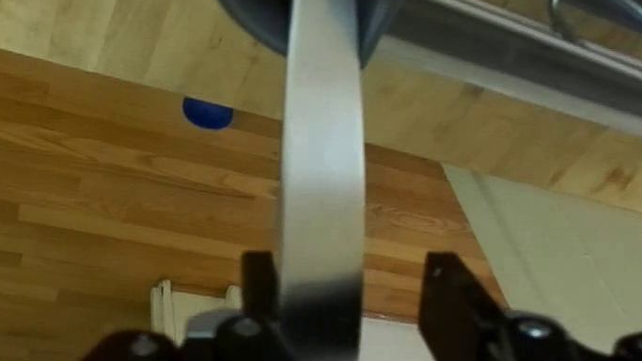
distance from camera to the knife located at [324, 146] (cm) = 15
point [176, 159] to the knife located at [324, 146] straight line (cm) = 142
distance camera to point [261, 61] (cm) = 34
